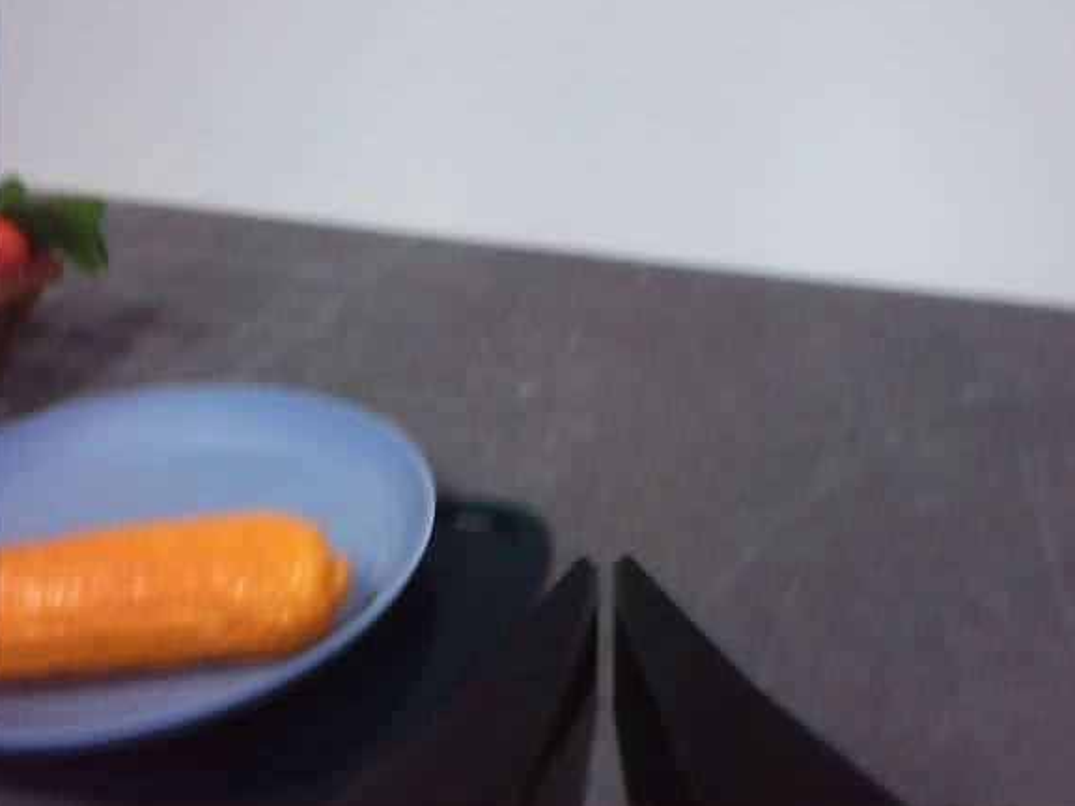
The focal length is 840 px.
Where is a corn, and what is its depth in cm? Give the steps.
Location: (159, 592)
Edges: (159, 521), (174, 666)
Span in the image = sqrt((174 - 159)^2 + (666 - 521)^2) = 146 px
True span ≈ 4.6 cm
Distance from the camera = focal length * true span / span in the image = 840 * 4.6 / 146 = 26.5 cm
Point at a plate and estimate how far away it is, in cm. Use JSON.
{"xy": [271, 448], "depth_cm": 38.9}
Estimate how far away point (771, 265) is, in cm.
73.8
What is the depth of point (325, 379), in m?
0.49
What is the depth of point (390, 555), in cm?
32.7
